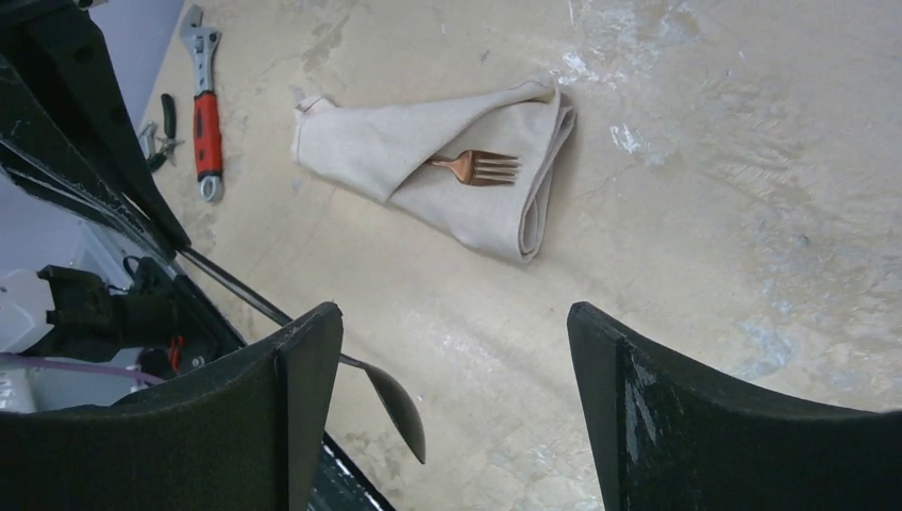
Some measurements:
(1) In which direction and by how much should the end effector translate sideways to align with the cloth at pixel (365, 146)? No need to be exact.
Solution: 3 inches left or so.
(2) how far forward along the tool axis is the cloth relative to the finger tips
No need to be exact.
Solution: Estimated 10 inches.
